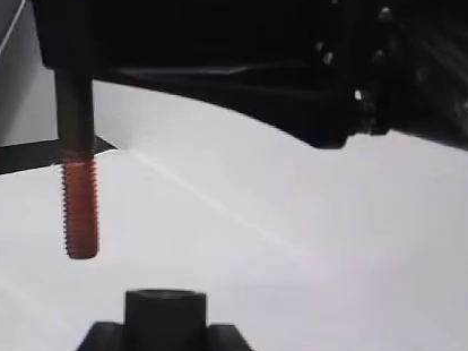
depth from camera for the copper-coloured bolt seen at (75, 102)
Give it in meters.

0.133 meters

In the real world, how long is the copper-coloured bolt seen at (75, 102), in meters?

0.045 meters

